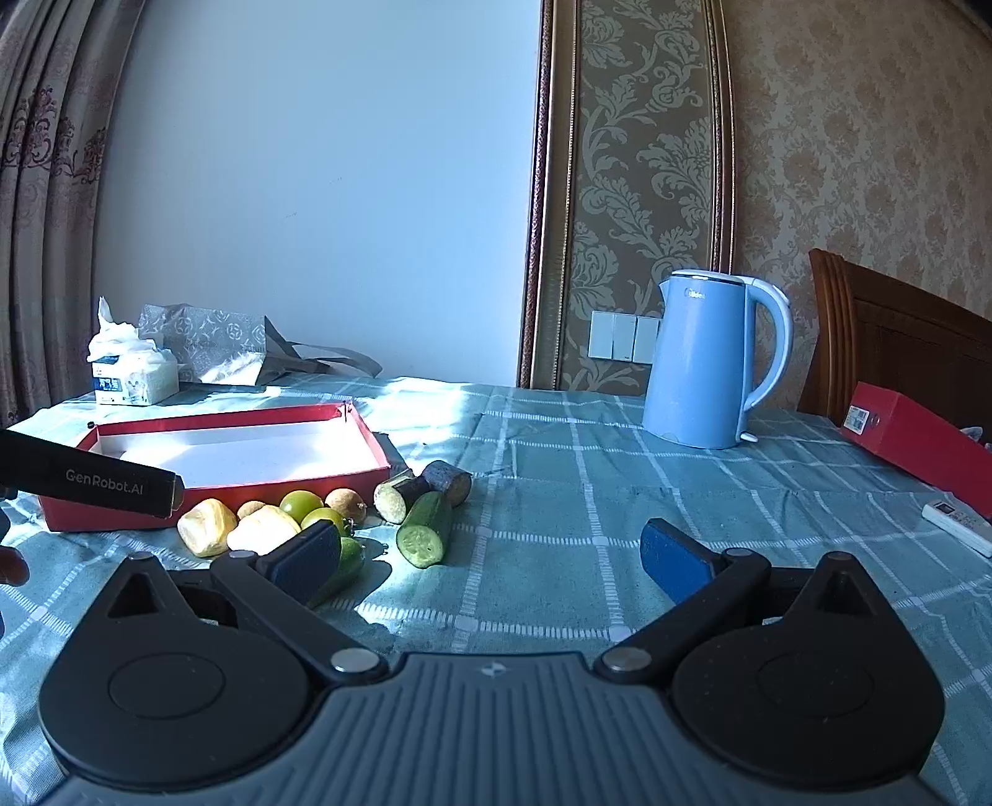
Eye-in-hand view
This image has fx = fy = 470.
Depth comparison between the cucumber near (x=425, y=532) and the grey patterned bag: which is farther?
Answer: the grey patterned bag
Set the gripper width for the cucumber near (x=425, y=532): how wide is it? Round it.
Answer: 3 centimeters
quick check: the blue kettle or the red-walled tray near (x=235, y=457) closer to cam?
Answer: the red-walled tray
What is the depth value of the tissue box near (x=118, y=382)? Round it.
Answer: 55 centimeters
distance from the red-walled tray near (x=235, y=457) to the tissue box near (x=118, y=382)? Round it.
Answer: 35 centimeters
